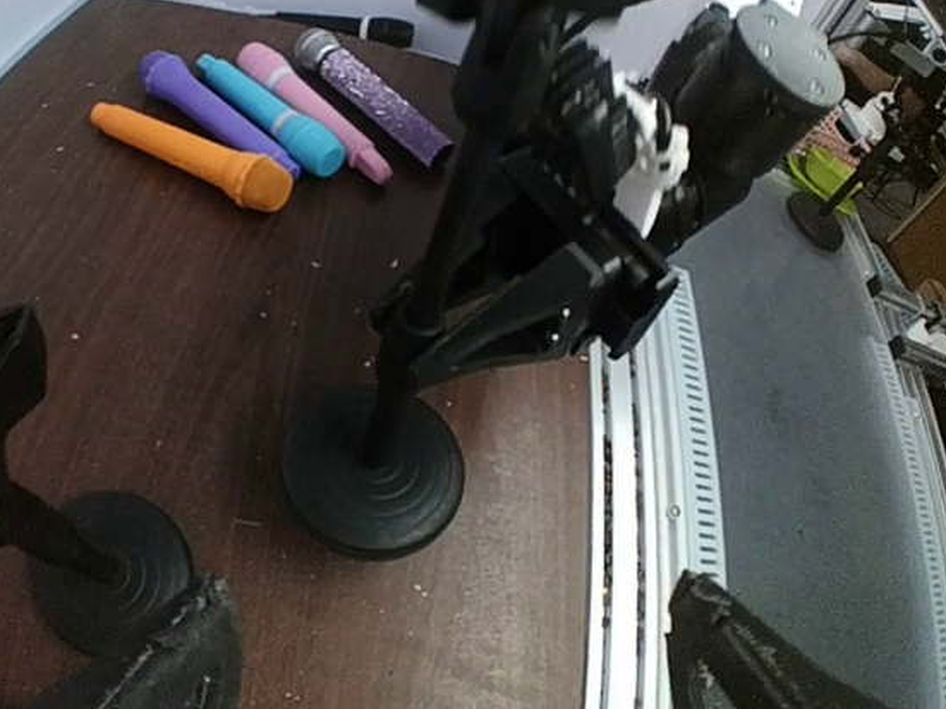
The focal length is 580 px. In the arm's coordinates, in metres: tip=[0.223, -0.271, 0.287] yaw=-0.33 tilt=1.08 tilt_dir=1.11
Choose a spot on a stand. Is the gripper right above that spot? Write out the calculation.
Stand: at (112, 562)
Going straight down, the gripper lands at: (346, 660)
Error right in the picture ≈ -0.148 m
Error up in the picture ≈ 0.035 m
Picture right, in the arm's axes = (cos(yaw), sin(yaw)) = (cos(-0.33), sin(-0.33)) = (0.946, -0.324)
Picture up, in the arm's axes = (-sin(yaw), cos(yaw)) = (0.324, 0.946)
Move = error right · picture right + error up · picture up = -0.148 · (0.946, -0.324) + 0.035 · (0.324, 0.946) = (-0.129, 0.081) m
Goal = tip + move = (0.223, -0.271) + (-0.129, 0.081) = (0.094, -0.190) m
Length of the move = √((-0.129)² + 0.081²) = 0.152 m
Lined up (within 0.02 m)? 0.152 ≥ 0.02, so no
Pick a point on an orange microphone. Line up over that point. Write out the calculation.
Orange microphone: at (260, 186)
Going straight down, the gripper lands at: (346, 660)
Error right in the picture ≈ -0.115 m
Error up in the picture ≈ 0.350 m
Picture right, in the arm's axes = (cos(yaw), sin(yaw)) = (cos(-0.33), sin(-0.33)) = (0.946, -0.324)
Picture up, in the arm's axes = (-sin(yaw), cos(yaw)) = (0.324, 0.946)
Move = error right · picture right + error up · picture up = -0.115 · (0.946, -0.324) + 0.350 · (0.324, 0.946) = (0.005, 0.368) m
Goal = tip + move = (0.223, -0.271) + (0.005, 0.368) = (0.228, 0.097) m
Length of the move = √(0.005² + 0.368²) = 0.368 m
Lined up to begin with (within 0.02 m)? 0.368 ≥ 0.02, so no
